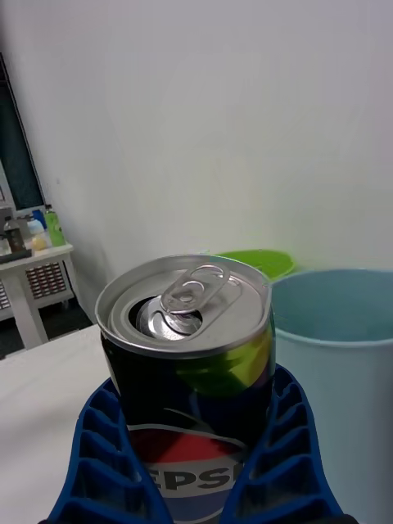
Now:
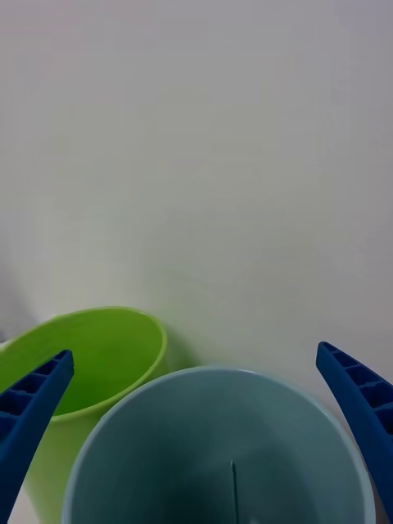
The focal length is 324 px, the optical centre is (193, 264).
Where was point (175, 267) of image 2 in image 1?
[302, 208]
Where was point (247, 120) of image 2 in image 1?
[360, 91]
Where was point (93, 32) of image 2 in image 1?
[244, 54]
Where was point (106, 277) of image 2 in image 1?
[241, 232]
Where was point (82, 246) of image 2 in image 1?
[221, 212]
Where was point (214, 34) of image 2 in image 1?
[336, 40]
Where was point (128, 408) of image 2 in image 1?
[278, 285]
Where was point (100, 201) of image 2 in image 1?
[240, 172]
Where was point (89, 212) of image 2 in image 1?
[230, 183]
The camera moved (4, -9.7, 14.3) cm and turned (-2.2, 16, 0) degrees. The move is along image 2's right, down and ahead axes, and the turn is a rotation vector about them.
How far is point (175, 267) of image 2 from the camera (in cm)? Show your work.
Same point in image 1: (302, 208)
Lens distortion: small
Without the rotation = (302, 208) rotated by (2.2, -16, 0) degrees = (208, 198)
Parallax in y = 198 - 267 = -69 px
Pixels from centre = 198 - 264 = -66 px
Depth = (focal length * move down - pixels from centre * move ahead) / parallax = (324 * (-9.7) - (-66) * 14.3) / (-69) = (-3142.8 - (-943.8)) / (-69) = -2199 / (-69) = 31.9 cm
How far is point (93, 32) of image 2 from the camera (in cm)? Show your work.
Same point in image 1: (244, 54)
Lens distortion: too large to triangulate
Depth ~ 29.6 cm
